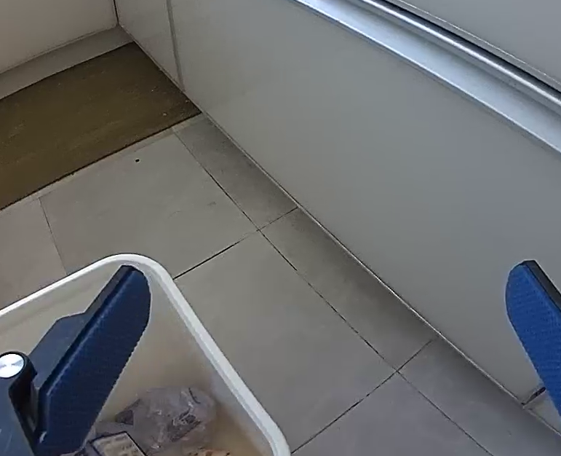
farther-by pixel (337, 452) vs pixel (440, 84):
19.2 centimetres.
